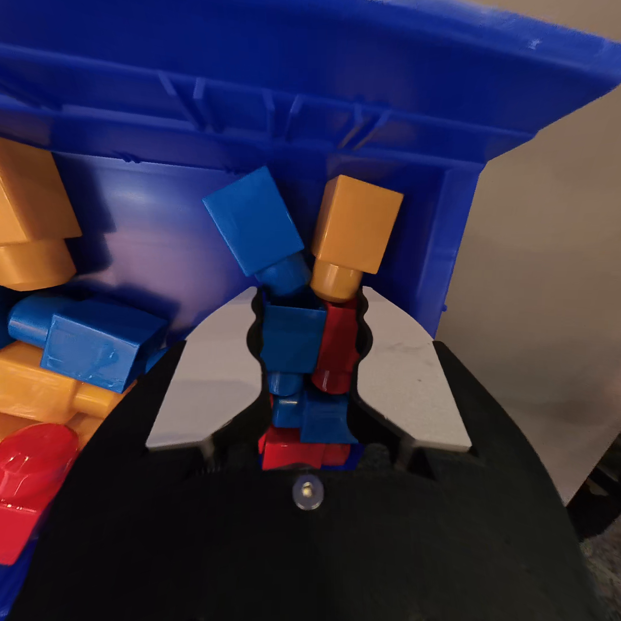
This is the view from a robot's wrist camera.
Query: Estimate depth: pixel (x=519, y=189).
Result: 0.158 m
Query: Estimate depth: pixel (x=563, y=217).
Result: 0.168 m
Query: Estimate depth: pixel (x=50, y=243).
Result: 0.117 m
